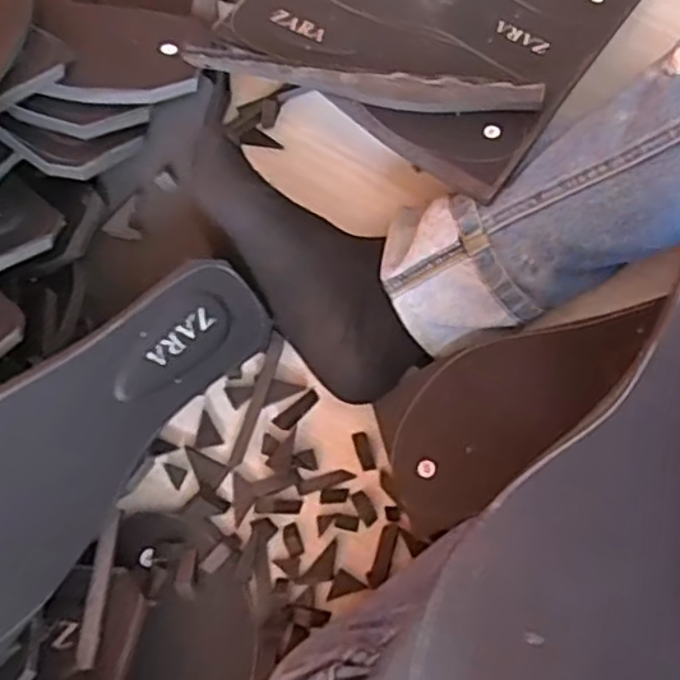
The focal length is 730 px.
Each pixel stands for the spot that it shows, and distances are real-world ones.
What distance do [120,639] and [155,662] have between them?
4.8 cm

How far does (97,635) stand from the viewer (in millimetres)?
456

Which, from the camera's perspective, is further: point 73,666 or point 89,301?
point 89,301

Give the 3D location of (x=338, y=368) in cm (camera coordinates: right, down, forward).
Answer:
(0.2, 1.6, 49.0)

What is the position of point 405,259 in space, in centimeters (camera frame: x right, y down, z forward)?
(4.4, -5.4, 47.6)

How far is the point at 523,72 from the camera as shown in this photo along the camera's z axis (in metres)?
0.507

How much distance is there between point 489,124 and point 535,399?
0.194 metres

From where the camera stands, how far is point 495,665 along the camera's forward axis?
0.902ft

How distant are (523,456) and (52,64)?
41.9cm

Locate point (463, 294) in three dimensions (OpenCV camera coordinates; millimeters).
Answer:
(83, -31, 477)

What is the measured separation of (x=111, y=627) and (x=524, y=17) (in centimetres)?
49.5

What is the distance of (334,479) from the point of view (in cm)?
52.0

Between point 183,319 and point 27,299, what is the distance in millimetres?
125

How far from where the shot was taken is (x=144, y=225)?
1.801ft

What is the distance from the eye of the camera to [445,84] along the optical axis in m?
0.501

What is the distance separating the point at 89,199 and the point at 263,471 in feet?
0.753

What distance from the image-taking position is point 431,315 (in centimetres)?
48.5

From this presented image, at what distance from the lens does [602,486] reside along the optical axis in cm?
29.9

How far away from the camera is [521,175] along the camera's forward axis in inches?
18.22

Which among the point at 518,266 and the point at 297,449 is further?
the point at 297,449

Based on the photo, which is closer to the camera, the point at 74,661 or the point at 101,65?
the point at 74,661
